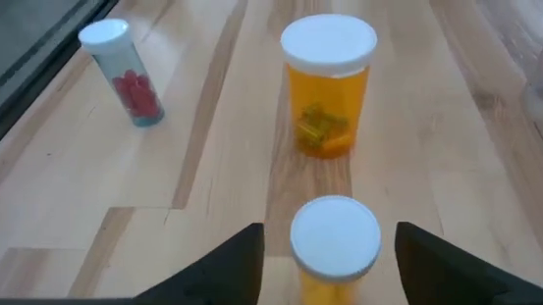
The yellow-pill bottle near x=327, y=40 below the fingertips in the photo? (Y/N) N.
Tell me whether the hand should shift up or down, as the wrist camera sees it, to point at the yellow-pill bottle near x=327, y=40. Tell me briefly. Head up to aim at the yellow-pill bottle near x=327, y=40.
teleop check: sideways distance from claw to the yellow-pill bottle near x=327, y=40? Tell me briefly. Just about 0.006 metres to the right.
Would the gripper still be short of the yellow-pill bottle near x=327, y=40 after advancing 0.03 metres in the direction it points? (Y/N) Y
